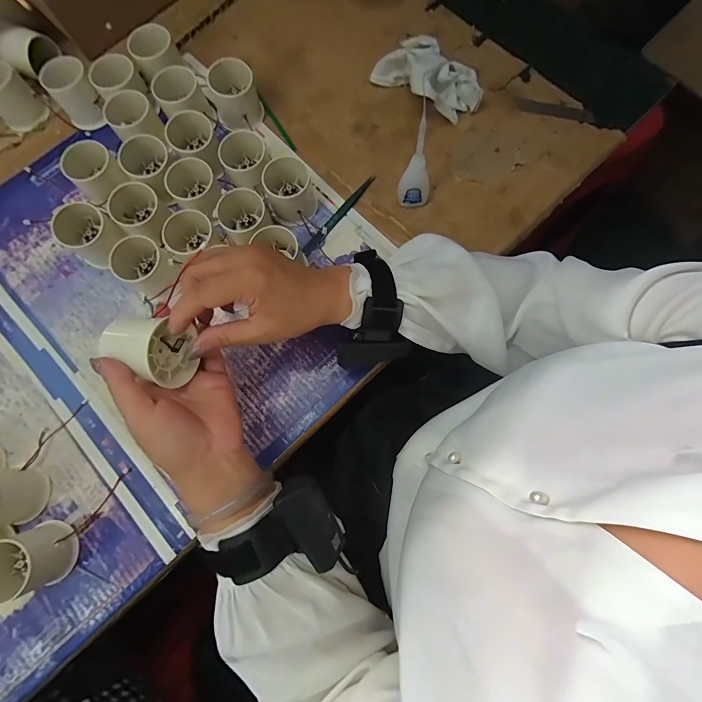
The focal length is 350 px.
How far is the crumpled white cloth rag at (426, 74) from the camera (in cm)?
42.2
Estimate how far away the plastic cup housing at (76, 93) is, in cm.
41.7
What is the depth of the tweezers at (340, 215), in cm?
41.2
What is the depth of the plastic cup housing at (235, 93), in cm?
40.7
